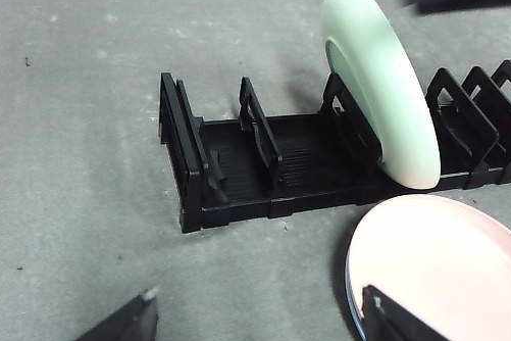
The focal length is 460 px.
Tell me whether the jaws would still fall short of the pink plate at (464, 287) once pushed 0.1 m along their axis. yes
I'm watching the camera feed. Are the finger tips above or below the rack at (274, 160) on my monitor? The finger tips appear below the rack at (274, 160) in the shot.
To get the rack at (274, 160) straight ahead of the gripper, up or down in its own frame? For pointing at the rack at (274, 160), the required vertical shift in the gripper's frame is down.
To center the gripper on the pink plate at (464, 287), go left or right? For the pink plate at (464, 287), it's right.
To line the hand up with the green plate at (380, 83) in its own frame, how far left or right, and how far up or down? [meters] It's 0.086 m to the right and 0.026 m up in the gripper's frame.
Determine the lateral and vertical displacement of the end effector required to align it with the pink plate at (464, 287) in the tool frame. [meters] In the end effector's frame, pointing the fingers straight at the pink plate at (464, 287) calls for a shift of 0.178 m to the right and 0.154 m down.
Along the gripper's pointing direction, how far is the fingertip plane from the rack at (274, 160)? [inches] I'd say 10.4 in.
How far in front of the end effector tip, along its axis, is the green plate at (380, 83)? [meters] 0.242 m in the pointing direction.
